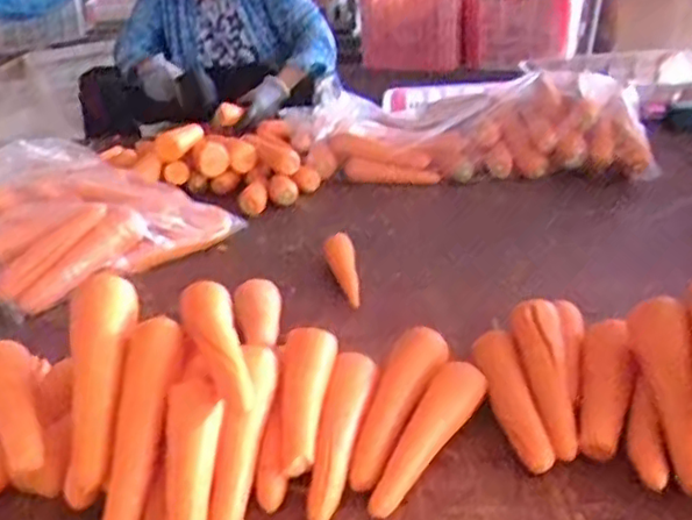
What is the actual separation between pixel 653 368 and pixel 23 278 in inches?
29.96

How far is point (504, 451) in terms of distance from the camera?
680 mm

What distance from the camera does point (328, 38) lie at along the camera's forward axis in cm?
168.8

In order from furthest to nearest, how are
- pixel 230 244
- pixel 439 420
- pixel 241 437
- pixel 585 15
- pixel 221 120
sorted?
pixel 585 15, pixel 221 120, pixel 230 244, pixel 439 420, pixel 241 437

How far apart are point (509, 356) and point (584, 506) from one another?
0.536 feet

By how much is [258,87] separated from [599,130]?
0.830 meters

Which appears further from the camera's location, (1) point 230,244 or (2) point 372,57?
(2) point 372,57

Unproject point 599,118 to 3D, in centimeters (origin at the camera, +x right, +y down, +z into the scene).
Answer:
(42.4, -23.7, 121.9)

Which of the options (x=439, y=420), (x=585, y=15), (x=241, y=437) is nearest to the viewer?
(x=241, y=437)

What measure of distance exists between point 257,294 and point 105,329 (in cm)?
19.1

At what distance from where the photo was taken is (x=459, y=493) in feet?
2.128

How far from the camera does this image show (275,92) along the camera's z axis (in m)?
1.683

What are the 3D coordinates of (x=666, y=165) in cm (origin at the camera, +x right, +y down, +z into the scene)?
(53.9, -15.8, 122.3)

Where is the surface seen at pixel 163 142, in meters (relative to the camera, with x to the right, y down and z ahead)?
(-0.322, -0.207, 1.282)

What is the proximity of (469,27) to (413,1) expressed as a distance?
0.211 metres

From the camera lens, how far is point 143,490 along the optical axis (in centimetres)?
61.1

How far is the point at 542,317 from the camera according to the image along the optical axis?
75.7 cm

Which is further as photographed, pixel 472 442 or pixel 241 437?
pixel 472 442

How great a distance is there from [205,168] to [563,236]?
695 mm

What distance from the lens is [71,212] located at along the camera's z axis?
100.6cm

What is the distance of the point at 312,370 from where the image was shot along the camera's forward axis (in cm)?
70.4

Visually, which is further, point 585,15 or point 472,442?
point 585,15

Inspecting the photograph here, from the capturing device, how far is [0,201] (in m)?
1.047
